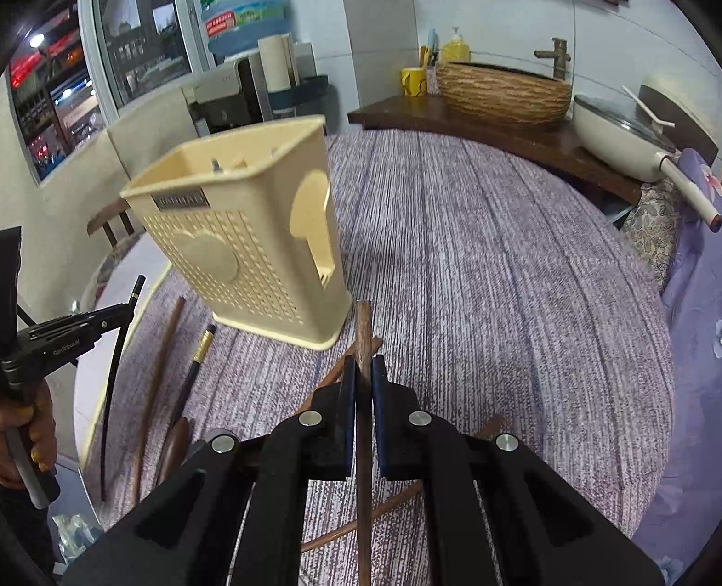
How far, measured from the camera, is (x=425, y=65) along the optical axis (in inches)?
29.91

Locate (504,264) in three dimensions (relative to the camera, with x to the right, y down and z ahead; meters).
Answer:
(0.140, -0.028, 0.251)

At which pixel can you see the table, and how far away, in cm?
[500, 271], 24.6 cm

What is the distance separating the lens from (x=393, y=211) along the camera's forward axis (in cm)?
32.3

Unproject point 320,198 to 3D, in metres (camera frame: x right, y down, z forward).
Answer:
(-0.024, -0.055, 0.157)

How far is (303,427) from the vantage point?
0.248 feet

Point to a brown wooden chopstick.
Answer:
(363,326)

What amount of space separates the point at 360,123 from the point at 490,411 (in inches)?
30.71

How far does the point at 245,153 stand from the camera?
0.550 feet

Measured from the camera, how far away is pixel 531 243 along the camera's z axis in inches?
10.49

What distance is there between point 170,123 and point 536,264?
1093mm

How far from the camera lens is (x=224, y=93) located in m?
0.596

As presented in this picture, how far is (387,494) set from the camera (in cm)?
14.3

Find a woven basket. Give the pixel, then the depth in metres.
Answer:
(504, 92), 0.440 metres

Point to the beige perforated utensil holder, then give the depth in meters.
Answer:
(251, 234), 0.131 meters

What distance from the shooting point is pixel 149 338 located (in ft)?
0.808

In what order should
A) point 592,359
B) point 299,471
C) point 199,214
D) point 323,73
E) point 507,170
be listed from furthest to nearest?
point 323,73, point 507,170, point 592,359, point 199,214, point 299,471

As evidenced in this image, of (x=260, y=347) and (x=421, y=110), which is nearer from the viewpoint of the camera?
(x=260, y=347)

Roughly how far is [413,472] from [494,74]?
680mm

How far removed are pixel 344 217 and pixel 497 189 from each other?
0.707 feet

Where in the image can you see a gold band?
(203, 347)

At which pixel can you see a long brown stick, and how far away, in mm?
(159, 363), 224 mm

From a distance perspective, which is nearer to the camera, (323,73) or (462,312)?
(462,312)
